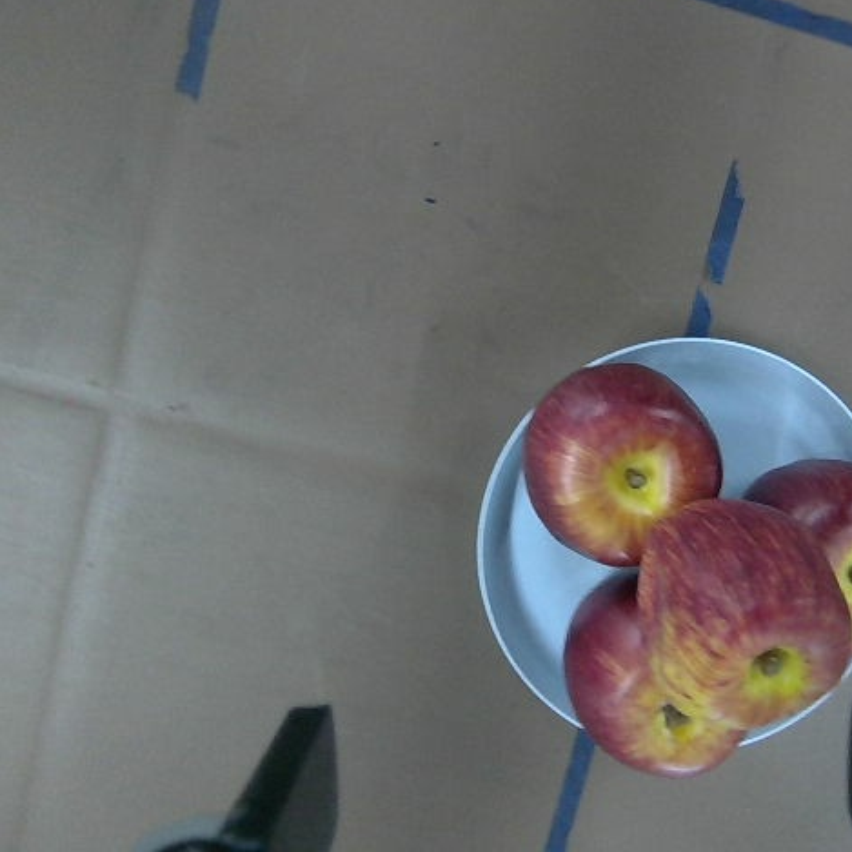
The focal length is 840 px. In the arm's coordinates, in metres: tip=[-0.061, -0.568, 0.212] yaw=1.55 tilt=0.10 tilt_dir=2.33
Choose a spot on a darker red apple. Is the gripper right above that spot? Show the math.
Darker red apple: pixel (627, 714)
Spot straight below the gripper: (522, 534)
Offset right in the image ≈ 0.035 m
Offset up in the image ≈ -0.060 m
Image right, in the arm's axes = (cos(yaw), sin(yaw)) = (cos(1.55), sin(1.55)) = (0.021, 1.000)
Image up, in the arm's axes = (-sin(yaw), cos(yaw)) = (-1.000, 0.021)
Move = offset right × image right + offset up × image up = 0.035 × (0.021, 1.000) + (-0.060) × (-1.000, 0.021) = (0.061, 0.034) m
Goal = tip + move = (-0.061, -0.568) + (0.061, 0.034) = (0.000, -0.534) m
Length of the move = √(0.061² + 0.034²) = 0.070 m
Lined up (within 0.02 m)? 0.070 ≥ 0.02, so no
